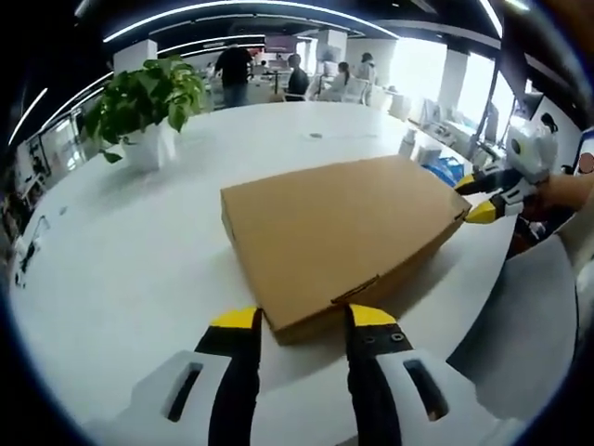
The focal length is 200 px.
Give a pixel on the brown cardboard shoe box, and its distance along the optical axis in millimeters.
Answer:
(343,237), 147 millimeters

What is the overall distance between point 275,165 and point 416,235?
1.100 ft

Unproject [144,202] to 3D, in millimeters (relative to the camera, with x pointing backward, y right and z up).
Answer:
(-307, -334, 40)

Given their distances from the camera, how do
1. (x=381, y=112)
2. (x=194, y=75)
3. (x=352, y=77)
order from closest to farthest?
(x=194, y=75), (x=381, y=112), (x=352, y=77)

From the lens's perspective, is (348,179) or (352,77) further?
(352,77)

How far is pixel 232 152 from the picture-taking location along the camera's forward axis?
0.458 m

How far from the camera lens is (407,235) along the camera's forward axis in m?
0.153

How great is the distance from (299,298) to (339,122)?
767 mm

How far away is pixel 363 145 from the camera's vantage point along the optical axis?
0.546 m

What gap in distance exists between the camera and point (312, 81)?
7.312 feet

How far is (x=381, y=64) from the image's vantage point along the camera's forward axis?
3.864 meters

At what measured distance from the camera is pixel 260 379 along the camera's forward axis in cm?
14.0

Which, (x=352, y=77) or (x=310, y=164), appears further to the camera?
(x=352, y=77)

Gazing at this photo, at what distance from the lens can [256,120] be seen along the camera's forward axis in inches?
26.84

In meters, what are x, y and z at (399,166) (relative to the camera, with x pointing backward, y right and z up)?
(-0.245, 0.133, 0.076)

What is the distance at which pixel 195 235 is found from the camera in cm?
26.1

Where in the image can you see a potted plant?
(148, 107)

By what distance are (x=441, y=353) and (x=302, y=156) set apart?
0.470 meters

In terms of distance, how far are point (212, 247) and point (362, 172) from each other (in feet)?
0.721

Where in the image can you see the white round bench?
(139, 269)
